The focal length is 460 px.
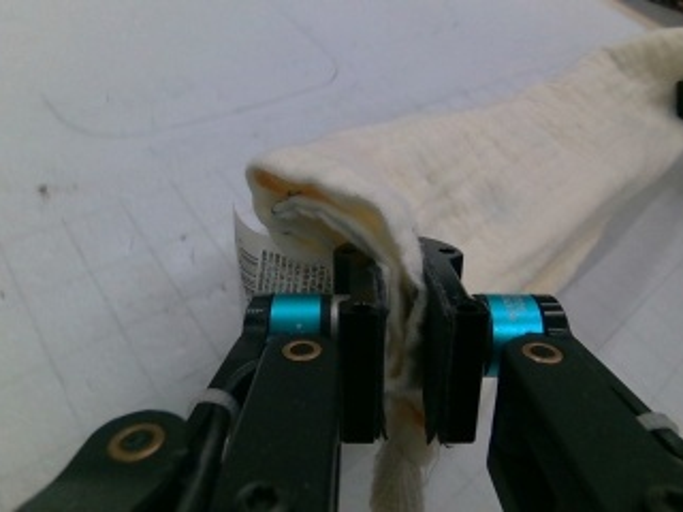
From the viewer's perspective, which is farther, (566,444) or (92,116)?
(92,116)

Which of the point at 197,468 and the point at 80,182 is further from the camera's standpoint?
the point at 80,182

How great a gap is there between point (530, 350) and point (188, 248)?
126mm

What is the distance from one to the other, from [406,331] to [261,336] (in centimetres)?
3.2

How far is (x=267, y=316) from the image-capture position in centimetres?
8.4

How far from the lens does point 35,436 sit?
12.0cm

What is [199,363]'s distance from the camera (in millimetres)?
141

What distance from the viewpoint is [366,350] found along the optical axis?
0.261 ft

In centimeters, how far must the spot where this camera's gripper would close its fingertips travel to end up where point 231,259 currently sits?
7.3

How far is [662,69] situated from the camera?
24.5 cm

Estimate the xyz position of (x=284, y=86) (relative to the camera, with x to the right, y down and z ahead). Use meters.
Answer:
(-0.029, -0.087, 0.238)

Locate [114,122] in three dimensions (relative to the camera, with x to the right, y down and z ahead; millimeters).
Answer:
(-96, -56, 195)

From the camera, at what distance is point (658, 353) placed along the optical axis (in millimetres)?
181

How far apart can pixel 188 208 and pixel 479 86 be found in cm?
19.8

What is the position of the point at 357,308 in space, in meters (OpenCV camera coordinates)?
(0.003, 0.009, 0.081)

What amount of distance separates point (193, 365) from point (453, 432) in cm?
8.7

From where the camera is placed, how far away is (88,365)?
0.437 ft

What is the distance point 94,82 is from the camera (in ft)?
0.685

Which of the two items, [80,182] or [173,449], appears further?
[80,182]

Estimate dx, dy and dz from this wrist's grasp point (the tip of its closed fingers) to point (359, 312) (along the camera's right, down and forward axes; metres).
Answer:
(-0.008, 0.002, -0.033)

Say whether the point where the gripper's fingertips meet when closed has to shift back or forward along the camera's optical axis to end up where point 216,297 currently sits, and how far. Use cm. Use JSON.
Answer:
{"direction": "forward", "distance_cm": 4.2}

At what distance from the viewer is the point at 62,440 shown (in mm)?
121

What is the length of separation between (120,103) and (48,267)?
0.089 m

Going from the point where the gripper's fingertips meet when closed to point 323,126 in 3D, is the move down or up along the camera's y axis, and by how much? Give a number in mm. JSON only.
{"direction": "up", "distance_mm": 70}

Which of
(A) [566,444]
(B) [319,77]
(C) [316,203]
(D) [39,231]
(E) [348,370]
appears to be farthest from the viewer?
(B) [319,77]

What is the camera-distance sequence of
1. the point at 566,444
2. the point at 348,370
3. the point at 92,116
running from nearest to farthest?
the point at 566,444 < the point at 348,370 < the point at 92,116

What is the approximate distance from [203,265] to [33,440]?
0.069m
